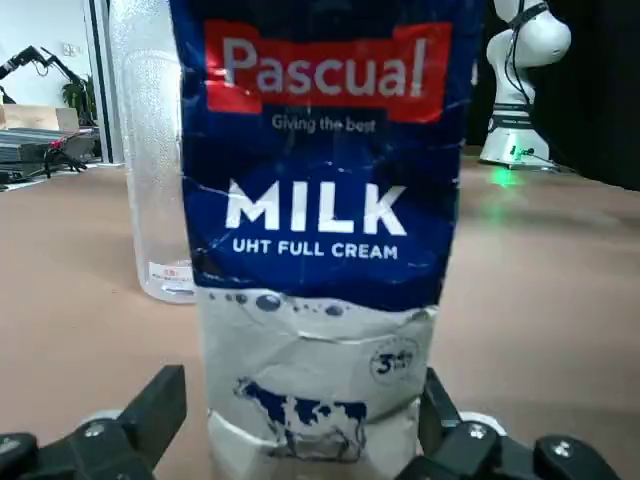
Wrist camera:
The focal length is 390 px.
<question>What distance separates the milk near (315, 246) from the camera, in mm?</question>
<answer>96 millimeters.</answer>
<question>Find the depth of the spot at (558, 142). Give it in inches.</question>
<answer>47.3 inches.</answer>
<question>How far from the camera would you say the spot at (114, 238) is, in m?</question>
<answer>0.437 meters.</answer>
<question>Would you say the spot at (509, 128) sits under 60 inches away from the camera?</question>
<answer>Yes.</answer>
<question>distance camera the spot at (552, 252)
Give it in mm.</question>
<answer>468 millimeters.</answer>
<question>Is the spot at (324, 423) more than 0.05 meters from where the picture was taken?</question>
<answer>Yes.</answer>
